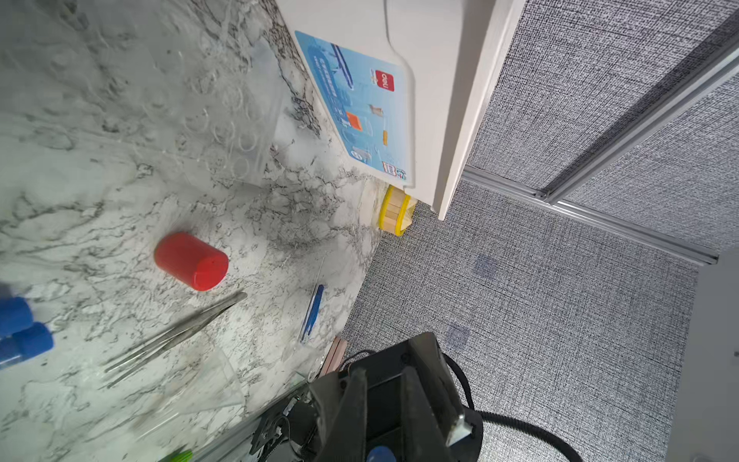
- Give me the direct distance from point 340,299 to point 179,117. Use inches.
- 21.2 inches.
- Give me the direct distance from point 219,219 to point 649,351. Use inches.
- 42.9 inches.
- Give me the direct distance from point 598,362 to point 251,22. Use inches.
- 40.7 inches.
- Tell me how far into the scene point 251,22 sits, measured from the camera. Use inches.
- 7.3 inches.
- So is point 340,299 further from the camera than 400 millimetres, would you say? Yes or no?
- Yes.
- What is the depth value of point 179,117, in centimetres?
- 16.4 centimetres.
